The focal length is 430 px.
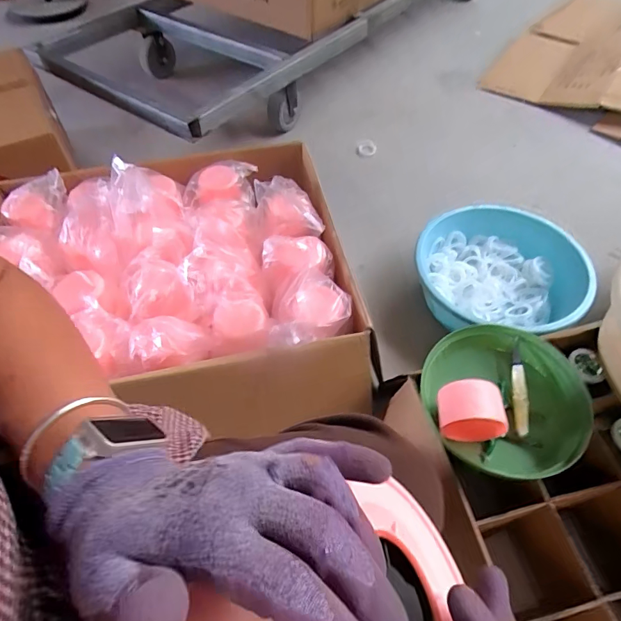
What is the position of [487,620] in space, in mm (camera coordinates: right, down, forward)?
(85, 149, 207)

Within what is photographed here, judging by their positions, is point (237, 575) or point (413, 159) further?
point (413, 159)

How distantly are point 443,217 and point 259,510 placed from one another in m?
0.939

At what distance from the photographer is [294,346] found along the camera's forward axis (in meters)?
0.669

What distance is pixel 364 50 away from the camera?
5.085 feet

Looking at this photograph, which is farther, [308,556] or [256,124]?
[256,124]

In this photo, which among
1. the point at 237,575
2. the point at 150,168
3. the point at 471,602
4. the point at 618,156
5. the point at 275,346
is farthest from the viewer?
the point at 618,156

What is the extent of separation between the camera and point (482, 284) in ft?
3.178

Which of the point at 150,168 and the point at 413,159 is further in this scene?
the point at 413,159

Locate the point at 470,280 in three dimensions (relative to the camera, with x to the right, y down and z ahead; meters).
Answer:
(0.362, -0.069, 0.971)

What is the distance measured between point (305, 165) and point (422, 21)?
3.152 feet

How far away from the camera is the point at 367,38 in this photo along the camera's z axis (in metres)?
1.526

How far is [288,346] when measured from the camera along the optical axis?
2.190ft

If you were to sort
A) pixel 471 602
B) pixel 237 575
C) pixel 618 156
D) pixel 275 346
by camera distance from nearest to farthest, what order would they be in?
1. pixel 237 575
2. pixel 471 602
3. pixel 275 346
4. pixel 618 156

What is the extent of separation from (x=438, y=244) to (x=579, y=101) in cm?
94.0

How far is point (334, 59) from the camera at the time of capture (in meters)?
1.487

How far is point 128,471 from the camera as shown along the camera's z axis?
0.717ft

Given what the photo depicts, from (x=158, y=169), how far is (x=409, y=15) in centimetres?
118.0

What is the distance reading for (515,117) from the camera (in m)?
1.435

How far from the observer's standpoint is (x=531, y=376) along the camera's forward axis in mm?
674

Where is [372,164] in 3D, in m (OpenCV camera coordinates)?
(0.207, -0.489, 1.445)

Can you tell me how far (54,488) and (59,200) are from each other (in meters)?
0.835

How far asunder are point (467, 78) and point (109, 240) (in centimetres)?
124.3
